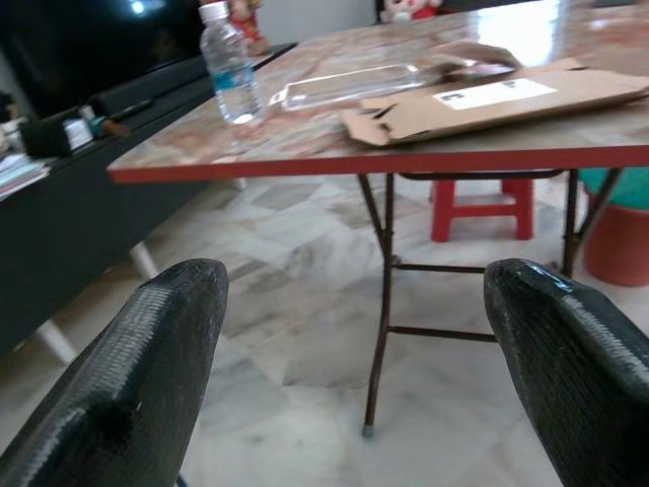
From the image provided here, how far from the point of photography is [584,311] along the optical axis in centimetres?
6.7

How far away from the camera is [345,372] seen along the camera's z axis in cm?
96.9

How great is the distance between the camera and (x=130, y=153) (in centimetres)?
49.8

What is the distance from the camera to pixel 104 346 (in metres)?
0.060

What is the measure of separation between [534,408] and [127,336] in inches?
2.98

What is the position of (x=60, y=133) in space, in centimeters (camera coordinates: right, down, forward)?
(-66.0, -26.9, 96.9)

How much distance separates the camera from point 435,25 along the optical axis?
0.857 m

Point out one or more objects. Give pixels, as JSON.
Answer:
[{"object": "clear plastic tray", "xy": [345, 85]}, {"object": "water bottle", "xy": [228, 61]}]

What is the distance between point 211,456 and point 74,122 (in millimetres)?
887

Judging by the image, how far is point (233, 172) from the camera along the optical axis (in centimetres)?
41.2

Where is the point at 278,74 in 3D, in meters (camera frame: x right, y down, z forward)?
(-0.093, -0.303, 0.718)

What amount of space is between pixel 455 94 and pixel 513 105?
76 millimetres

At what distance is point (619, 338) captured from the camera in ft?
0.200

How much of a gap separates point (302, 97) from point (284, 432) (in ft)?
2.297

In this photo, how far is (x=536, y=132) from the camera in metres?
0.344

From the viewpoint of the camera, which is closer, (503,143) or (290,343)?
(503,143)

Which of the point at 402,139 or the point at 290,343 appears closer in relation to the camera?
the point at 402,139

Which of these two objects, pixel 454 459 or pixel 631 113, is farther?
pixel 454 459
